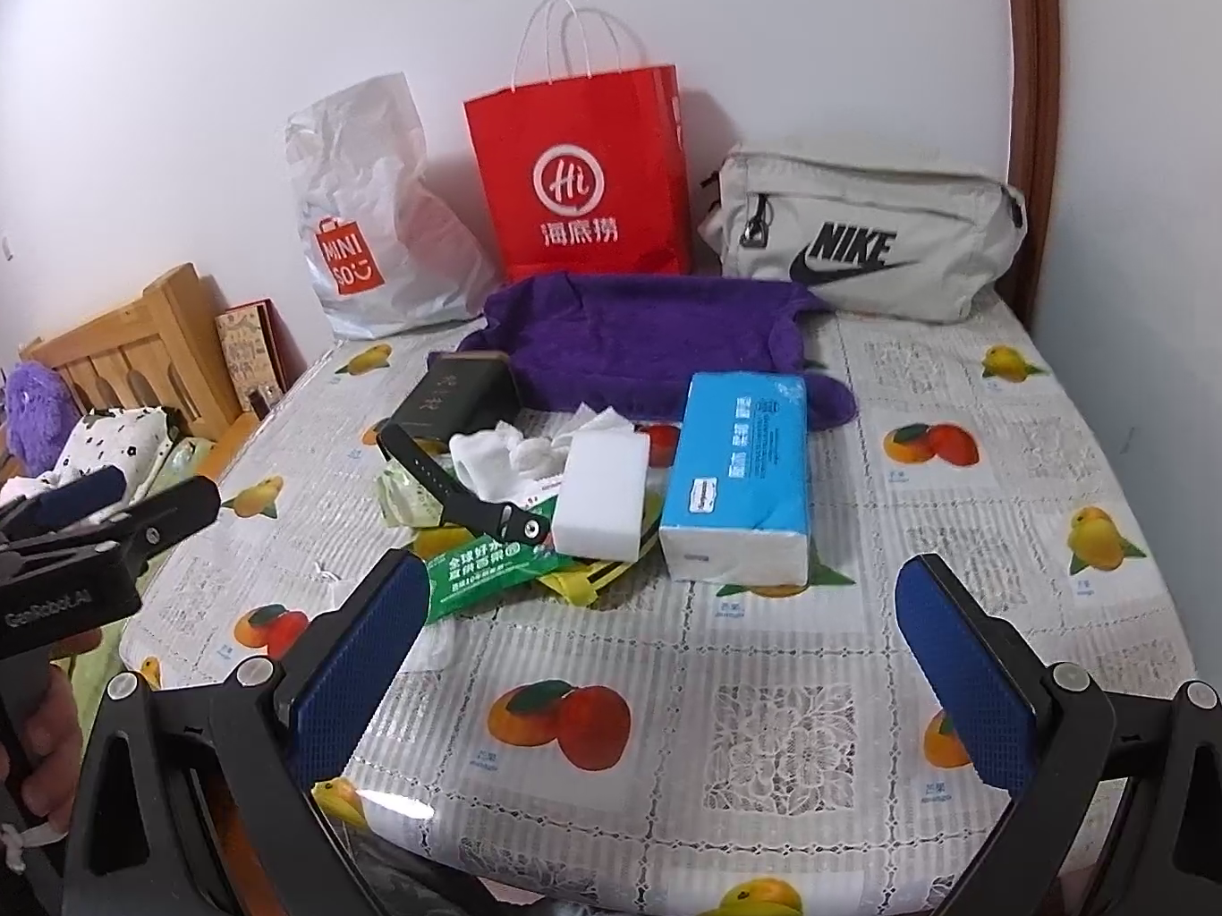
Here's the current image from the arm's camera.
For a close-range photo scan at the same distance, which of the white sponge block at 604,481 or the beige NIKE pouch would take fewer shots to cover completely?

the white sponge block

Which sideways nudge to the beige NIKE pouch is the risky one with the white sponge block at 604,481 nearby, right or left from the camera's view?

left

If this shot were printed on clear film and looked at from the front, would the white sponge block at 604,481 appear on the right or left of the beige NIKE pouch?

left

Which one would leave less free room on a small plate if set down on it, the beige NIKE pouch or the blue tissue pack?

the beige NIKE pouch

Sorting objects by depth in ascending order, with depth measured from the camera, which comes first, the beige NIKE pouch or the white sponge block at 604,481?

the white sponge block

